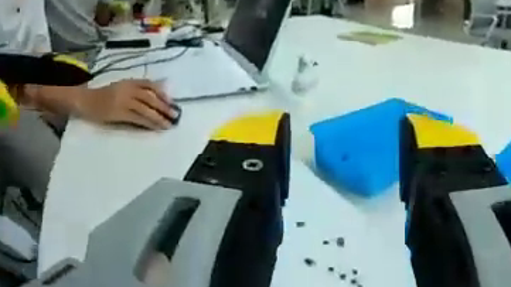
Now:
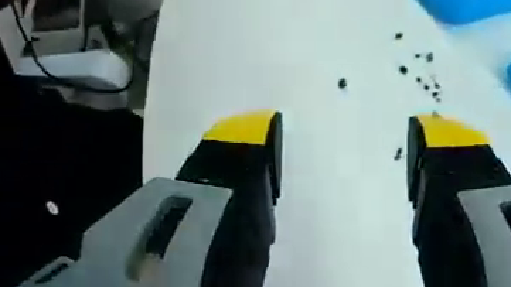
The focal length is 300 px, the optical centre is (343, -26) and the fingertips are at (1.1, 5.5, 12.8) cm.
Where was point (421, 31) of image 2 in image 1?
[327, 214]
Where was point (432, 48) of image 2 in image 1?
[342, 231]
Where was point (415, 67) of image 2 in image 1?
[325, 256]
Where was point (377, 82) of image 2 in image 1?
[277, 281]
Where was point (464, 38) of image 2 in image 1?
[382, 209]
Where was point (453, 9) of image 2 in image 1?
[363, 179]
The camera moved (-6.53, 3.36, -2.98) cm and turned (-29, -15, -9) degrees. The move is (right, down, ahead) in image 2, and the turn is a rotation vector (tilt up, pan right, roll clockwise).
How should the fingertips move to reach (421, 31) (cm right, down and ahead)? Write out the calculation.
Match in image 1: (327, 214)
Lens distortion: too large to triangulate
Depth ≈ 35.5 cm
Right of the camera ≈ 9.6 cm
Down from the camera ≈ 7.0 cm
Offset = (right, down, depth) − fingertips = (9.6, 7.0, 35.5) − (1.1, 5.5, 12.8) = (8.5, 1.5, 22.7) cm
Between the fingers? no
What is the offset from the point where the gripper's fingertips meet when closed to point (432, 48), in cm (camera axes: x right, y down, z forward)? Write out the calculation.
Match in image 1: (342, 231)
Lens distortion: too large to triangulate
Depth ≈ 32.9 cm
Right of the camera ≈ 10.3 cm
Down from the camera ≈ 8.6 cm
Offset = (right, down, depth) − fingertips = (10.3, 8.6, 32.9) − (1.1, 5.5, 12.8) = (9.2, 3.1, 20.1) cm
Between the fingers? no
